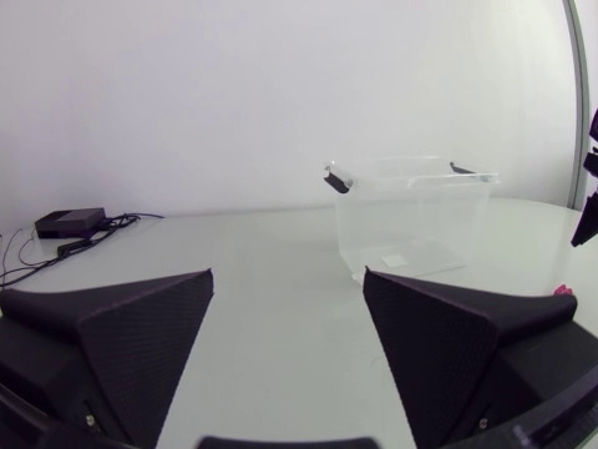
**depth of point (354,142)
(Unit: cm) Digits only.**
77.2

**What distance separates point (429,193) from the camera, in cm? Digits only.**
37.5

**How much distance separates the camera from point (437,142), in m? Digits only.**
0.796

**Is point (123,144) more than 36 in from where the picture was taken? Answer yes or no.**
No.

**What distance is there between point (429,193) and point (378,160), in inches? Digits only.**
6.9

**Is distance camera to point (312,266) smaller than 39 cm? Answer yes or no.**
No.

